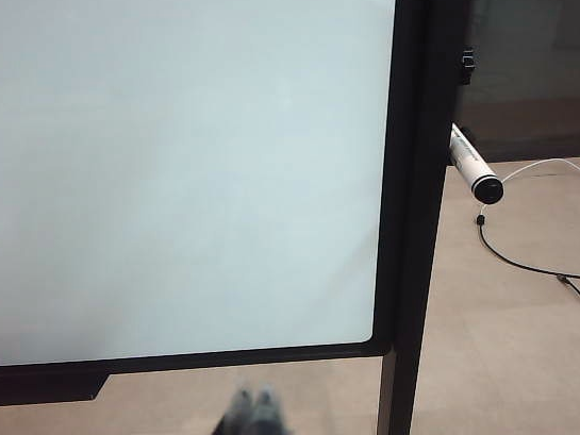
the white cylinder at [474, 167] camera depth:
27.1 cm
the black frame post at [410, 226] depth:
32.2 cm
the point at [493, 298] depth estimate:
142.8 cm
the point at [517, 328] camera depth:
132.6 cm
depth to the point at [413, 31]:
26.2 cm
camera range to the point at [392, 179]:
31.4 cm
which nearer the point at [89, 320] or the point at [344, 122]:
the point at [344, 122]
